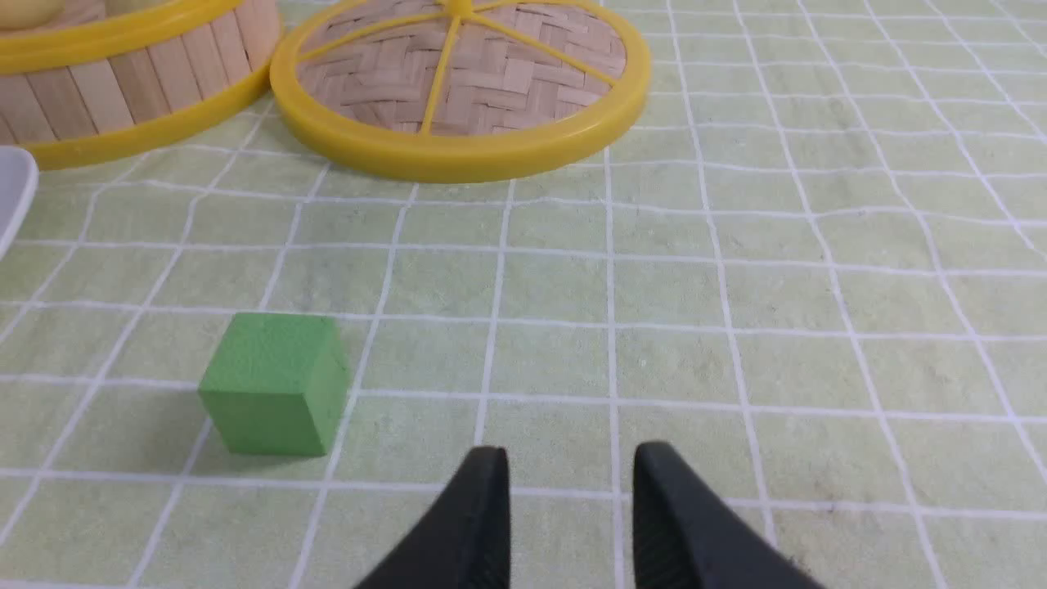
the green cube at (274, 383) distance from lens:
0.23 meters.
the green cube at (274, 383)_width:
0.05 meters.
